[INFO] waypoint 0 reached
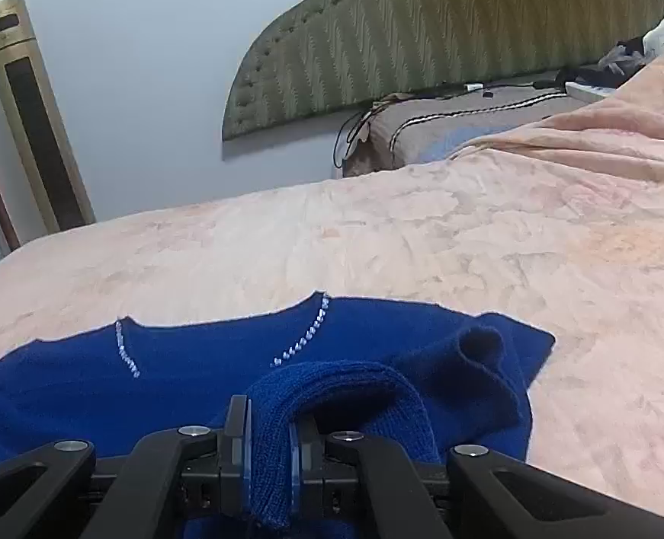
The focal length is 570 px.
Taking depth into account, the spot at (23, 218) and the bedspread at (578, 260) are 161.5 cm apart.
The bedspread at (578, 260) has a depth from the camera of 43.4 cm.
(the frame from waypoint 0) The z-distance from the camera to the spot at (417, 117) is 120.0 cm.
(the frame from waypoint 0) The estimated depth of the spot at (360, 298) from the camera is 44.8 cm.
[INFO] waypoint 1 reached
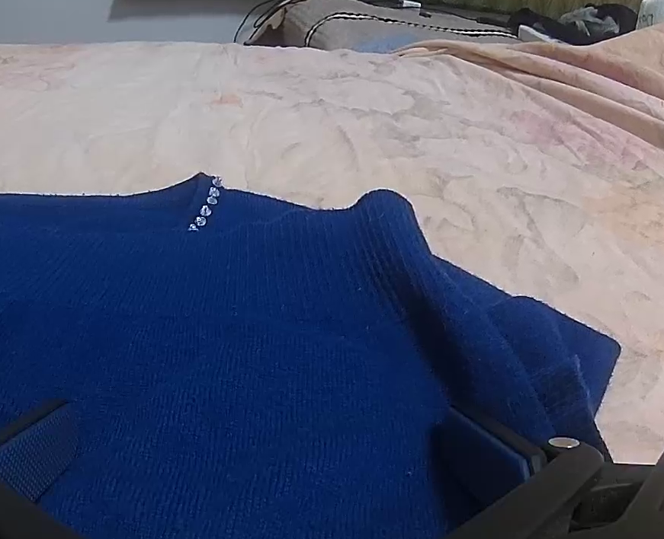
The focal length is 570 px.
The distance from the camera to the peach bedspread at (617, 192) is 32.9 cm.
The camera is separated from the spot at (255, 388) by 15.8 cm.
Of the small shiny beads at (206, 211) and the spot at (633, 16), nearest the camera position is the small shiny beads at (206, 211).
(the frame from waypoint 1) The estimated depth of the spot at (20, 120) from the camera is 34.7 cm.
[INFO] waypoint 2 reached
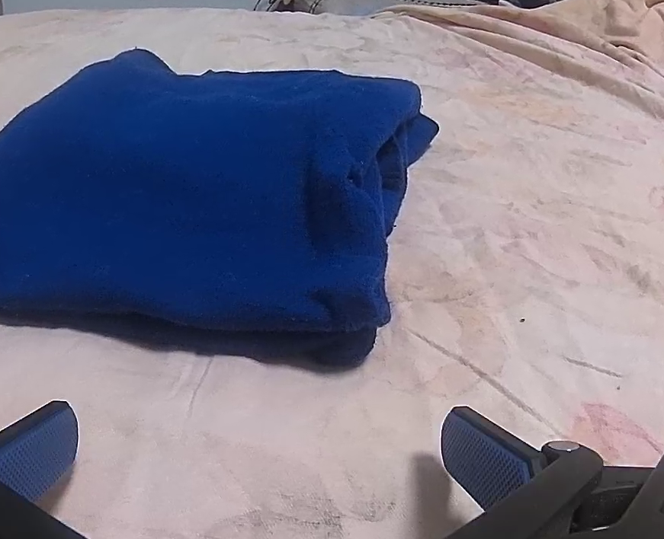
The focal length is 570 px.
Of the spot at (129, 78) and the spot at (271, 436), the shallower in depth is the spot at (271, 436).
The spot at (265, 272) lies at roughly 20.3 cm from the camera.
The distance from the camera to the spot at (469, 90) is 47.7 cm.
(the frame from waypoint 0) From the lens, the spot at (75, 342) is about 47.8 cm away.
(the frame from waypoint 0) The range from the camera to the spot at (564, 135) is 65.4 cm.
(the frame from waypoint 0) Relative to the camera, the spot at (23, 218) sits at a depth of 156.4 cm.
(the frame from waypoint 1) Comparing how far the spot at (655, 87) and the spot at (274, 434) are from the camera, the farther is the spot at (655, 87).
